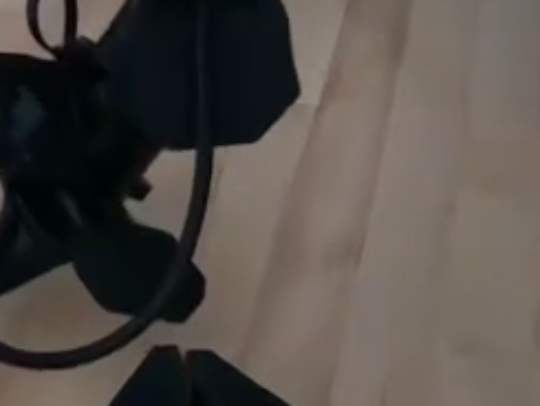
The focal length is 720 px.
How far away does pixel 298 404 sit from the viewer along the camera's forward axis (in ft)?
1.224

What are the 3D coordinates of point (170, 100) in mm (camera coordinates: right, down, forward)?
(-35, -36, 252)

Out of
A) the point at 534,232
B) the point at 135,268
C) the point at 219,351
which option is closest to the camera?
the point at 135,268

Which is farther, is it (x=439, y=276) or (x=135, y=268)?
(x=439, y=276)

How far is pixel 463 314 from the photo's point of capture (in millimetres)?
411

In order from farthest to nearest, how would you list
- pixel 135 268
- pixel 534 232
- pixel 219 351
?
pixel 534 232 > pixel 219 351 > pixel 135 268

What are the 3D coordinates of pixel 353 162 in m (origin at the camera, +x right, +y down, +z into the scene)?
(0.049, -0.025, 0.470)

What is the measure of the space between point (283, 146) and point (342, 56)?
92 mm

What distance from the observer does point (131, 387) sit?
3.41 inches

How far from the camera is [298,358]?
388 mm

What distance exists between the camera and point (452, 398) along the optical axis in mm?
383

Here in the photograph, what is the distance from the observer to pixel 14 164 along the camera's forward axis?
292 millimetres

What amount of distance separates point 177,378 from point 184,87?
174 mm

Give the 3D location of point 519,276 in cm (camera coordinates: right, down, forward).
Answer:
(13.4, 4.2, 42.8)

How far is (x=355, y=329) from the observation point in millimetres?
402

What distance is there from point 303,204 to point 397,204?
56 mm

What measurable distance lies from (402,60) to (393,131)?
0.065 m

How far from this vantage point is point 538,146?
1.589 ft

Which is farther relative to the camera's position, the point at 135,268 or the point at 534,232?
the point at 534,232

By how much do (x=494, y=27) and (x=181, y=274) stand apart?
34.1cm

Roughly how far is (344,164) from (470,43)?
0.140m

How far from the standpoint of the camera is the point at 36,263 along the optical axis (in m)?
0.354
